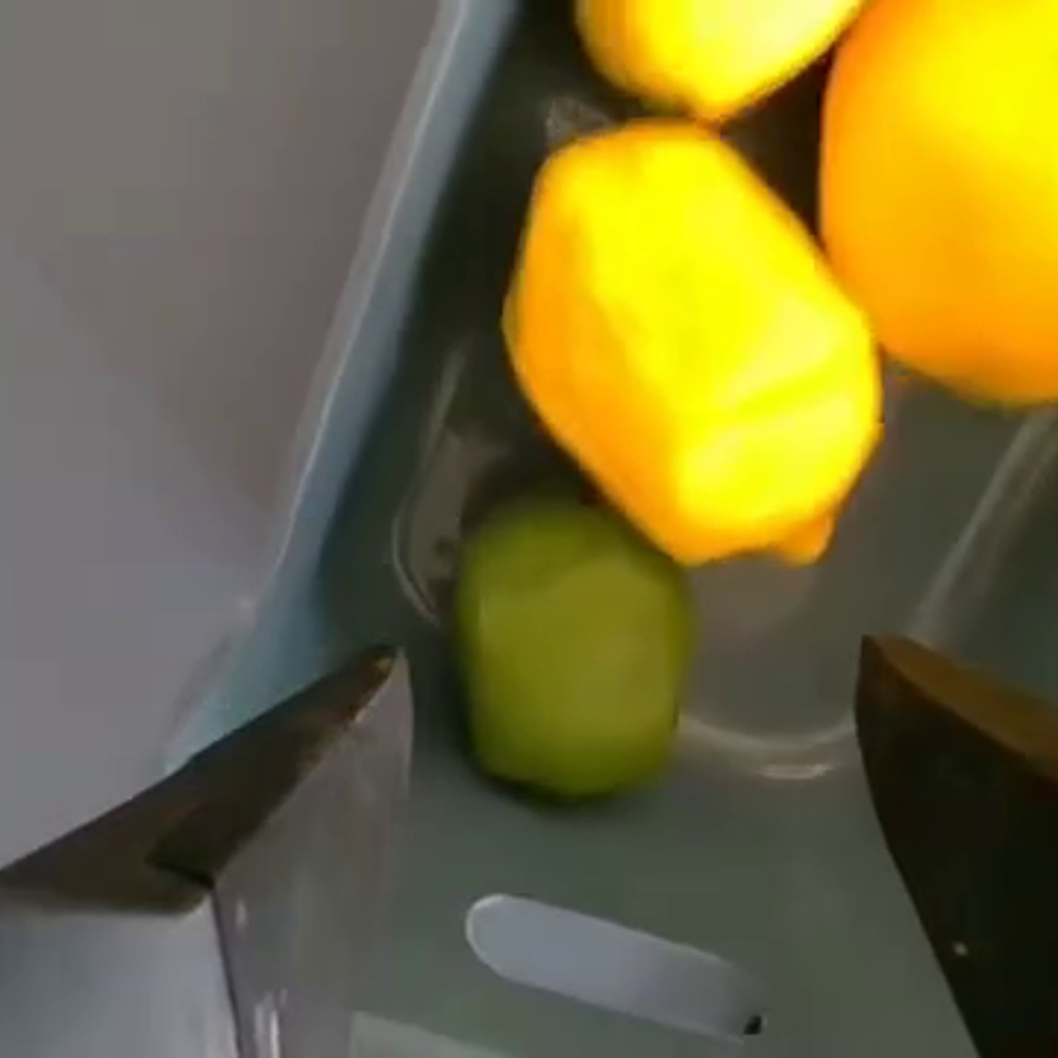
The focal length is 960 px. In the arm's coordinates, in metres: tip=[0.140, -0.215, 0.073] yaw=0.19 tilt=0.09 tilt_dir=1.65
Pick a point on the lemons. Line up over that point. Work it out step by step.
Lemons: at (827, 265)
Where the gripper would land: (594, 568)
Offset right in the picture ≈ 0.033 m
Offset up in the picture ≈ 0.047 m
Picture right, in the arm's axes = (cos(yaw), sin(yaw)) = (cos(0.19), sin(0.19)) = (0.982, 0.189)
Picture up, in the arm's axes = (-sin(yaw), cos(yaw)) = (-0.189, 0.982)
Move = offset right * picture right + offset up * picture up = 0.033 * (0.982, 0.189) + 0.047 * (-0.189, 0.982) = (0.024, 0.052) m
Target = tip + move = (0.140, -0.215) + (0.024, 0.052) = (0.164, -0.163) m
Length of the move = sqrt(0.024^2 + 0.052^2) = 0.057 m
Lined up to begin with (within 0.02 m)? 0.057 >= 0.02, so no
